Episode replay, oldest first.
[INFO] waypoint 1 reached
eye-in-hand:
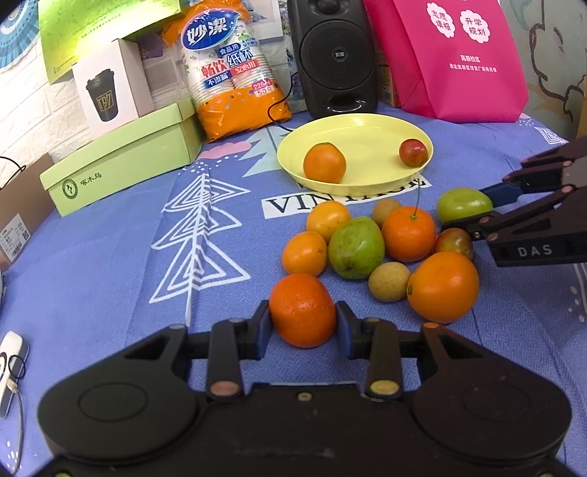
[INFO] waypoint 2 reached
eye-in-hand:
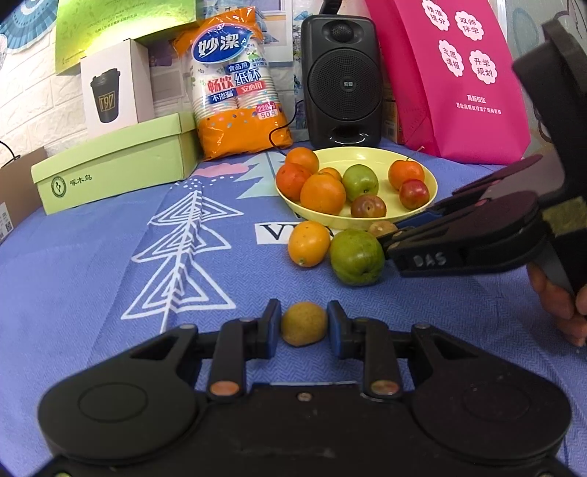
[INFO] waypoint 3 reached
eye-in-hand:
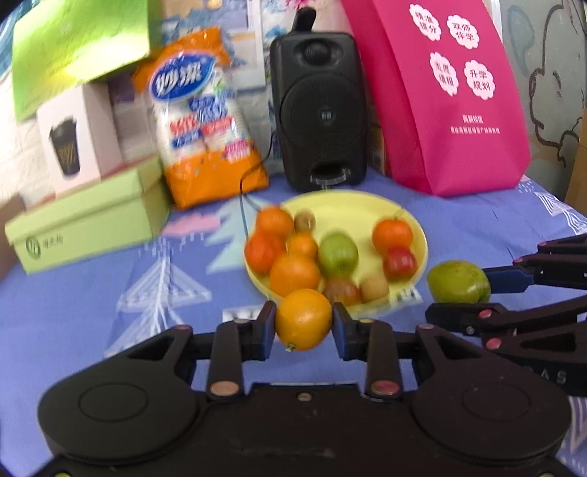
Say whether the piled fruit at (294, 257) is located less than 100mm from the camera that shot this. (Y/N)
N.
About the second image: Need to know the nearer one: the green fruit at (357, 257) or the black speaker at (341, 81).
The green fruit.
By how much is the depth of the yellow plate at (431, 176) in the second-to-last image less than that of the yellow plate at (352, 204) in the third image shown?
53mm.
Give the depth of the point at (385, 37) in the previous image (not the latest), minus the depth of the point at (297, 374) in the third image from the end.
220mm.
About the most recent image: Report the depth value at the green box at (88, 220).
Around 292mm.
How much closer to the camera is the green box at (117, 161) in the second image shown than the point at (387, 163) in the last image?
89mm.
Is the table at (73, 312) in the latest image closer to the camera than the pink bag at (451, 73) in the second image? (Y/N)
Y.
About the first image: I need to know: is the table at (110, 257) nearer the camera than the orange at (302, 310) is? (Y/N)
N.
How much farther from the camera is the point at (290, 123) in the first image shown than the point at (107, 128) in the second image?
117mm.
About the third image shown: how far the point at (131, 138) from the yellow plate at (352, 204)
Around 405mm.
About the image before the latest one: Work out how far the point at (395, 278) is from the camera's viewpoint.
Around 202mm.
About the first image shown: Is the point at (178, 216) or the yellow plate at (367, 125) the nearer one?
The point at (178, 216).
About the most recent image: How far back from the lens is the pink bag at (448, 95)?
Around 333mm.
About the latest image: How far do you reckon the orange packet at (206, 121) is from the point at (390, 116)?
Around 272mm.
